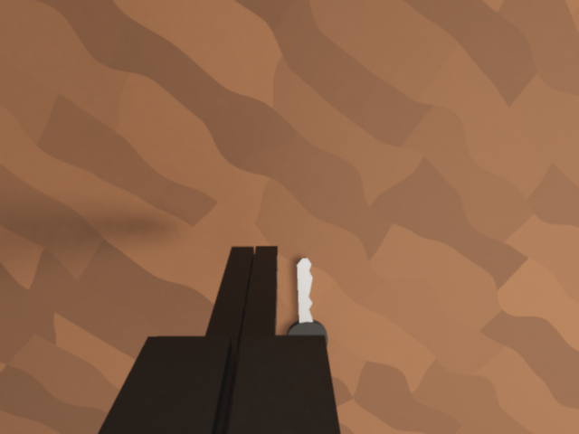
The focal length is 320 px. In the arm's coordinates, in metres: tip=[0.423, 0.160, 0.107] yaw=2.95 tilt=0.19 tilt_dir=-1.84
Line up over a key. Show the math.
Key: pixel (305, 305)
Going straight down, the gripper lands at: (260, 233)
Gap right in the image ≈ 0.021 m
Gap up in the image ≈ -0.036 m
Image right, in the arm's axes = (cos(yaw), sin(yaw)) = (cos(2.95), sin(2.95)) = (-0.982, 0.190)
Image up, in the arm's axes = (-sin(yaw), cos(yaw)) = (-0.190, -0.982)
Move = gap right × image right + gap up × image up = 0.021 × (-0.982, 0.190) + (-0.036) × (-0.190, -0.982) = (-0.014, 0.039) m
Goal = tip + move = (0.423, 0.160) + (-0.014, 0.039) = (0.409, 0.199) m
Length of the move = √((-0.014)² + 0.039²) = 0.041 m
Already lined up (within 0.02 m)? 0.041 ≥ 0.02, so no
